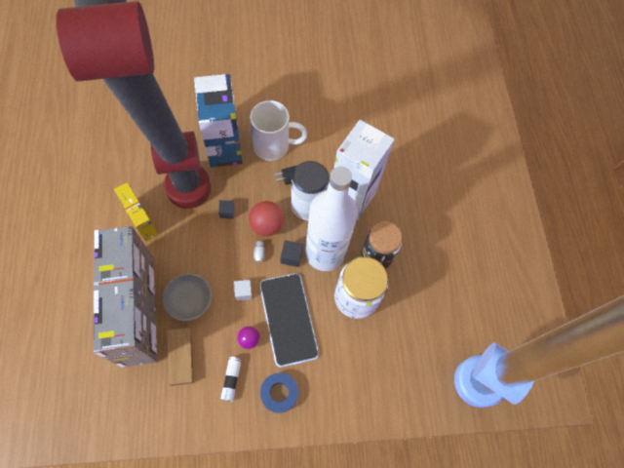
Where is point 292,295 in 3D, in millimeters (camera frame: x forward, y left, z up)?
(954, 36, -113)

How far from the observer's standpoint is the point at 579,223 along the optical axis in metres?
1.820

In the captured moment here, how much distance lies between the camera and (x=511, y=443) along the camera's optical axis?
1.535 metres

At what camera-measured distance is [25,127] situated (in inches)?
42.15

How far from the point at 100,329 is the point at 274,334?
29.0cm

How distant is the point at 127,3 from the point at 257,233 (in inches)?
21.10

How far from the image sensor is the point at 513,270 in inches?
39.47

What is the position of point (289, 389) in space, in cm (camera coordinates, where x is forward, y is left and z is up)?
(88.1, 3.8, -26.1)

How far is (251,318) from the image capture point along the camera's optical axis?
943mm

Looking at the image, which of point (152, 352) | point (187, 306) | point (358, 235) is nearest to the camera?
point (152, 352)

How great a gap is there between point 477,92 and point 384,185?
1.063 ft

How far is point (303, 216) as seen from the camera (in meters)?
1.005

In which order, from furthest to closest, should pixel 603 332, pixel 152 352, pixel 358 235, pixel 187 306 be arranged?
1. pixel 358 235
2. pixel 187 306
3. pixel 152 352
4. pixel 603 332

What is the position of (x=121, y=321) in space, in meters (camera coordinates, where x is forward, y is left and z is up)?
(0.782, 0.284, -0.130)

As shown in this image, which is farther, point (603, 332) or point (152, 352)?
point (152, 352)

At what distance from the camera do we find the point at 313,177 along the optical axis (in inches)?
36.21

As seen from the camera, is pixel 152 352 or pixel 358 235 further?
pixel 358 235

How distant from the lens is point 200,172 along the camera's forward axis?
3.318 feet

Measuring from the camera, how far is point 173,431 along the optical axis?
865mm

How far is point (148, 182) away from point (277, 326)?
38.7cm

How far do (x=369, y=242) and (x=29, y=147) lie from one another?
706 millimetres

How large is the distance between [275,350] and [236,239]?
0.740 ft
